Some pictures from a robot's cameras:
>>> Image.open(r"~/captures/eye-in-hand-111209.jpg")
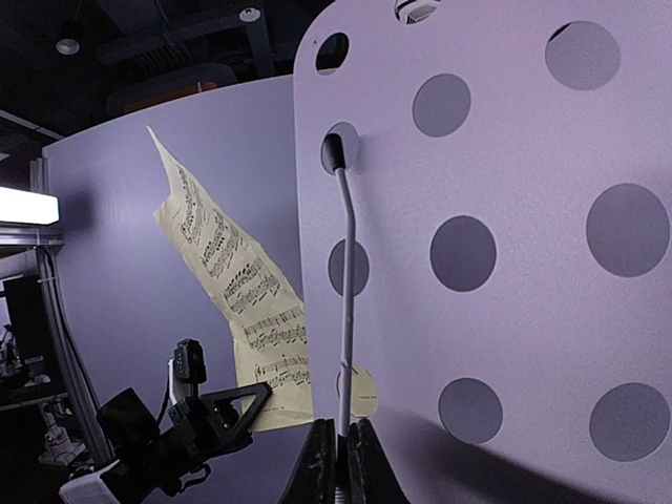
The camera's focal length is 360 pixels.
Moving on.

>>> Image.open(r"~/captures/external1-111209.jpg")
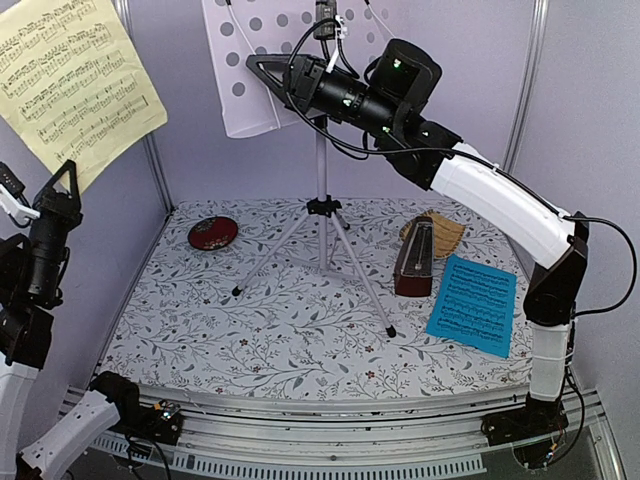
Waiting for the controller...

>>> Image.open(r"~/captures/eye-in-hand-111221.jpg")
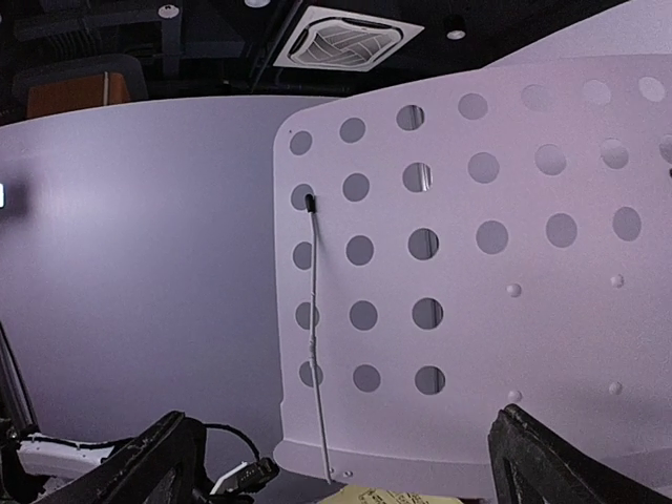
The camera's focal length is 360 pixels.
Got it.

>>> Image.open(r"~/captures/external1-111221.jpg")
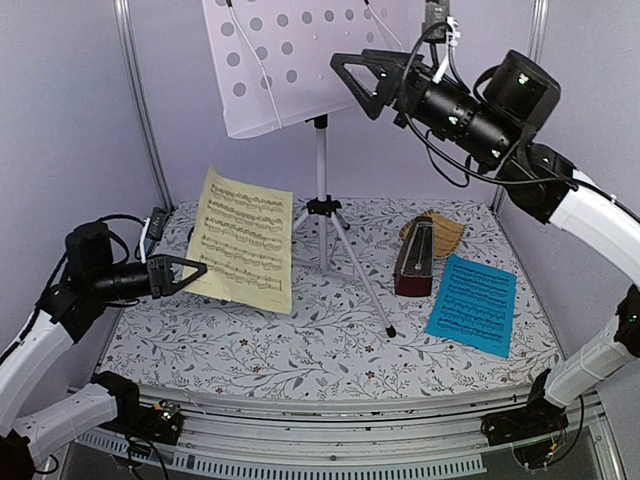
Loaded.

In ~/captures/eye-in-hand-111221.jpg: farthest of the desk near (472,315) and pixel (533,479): desk near (472,315)
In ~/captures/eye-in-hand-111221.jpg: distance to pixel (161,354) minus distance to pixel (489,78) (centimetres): 43.7
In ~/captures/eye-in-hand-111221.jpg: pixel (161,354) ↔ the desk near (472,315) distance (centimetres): 63.7
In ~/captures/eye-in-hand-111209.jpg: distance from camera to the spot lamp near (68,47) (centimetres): 142.2
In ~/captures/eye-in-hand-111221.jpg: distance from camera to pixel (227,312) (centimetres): 69.5
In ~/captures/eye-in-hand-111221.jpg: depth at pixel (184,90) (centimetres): 298.1
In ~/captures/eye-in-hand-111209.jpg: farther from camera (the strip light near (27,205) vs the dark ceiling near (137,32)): dark ceiling
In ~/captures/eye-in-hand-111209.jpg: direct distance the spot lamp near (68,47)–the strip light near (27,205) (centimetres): 183.6
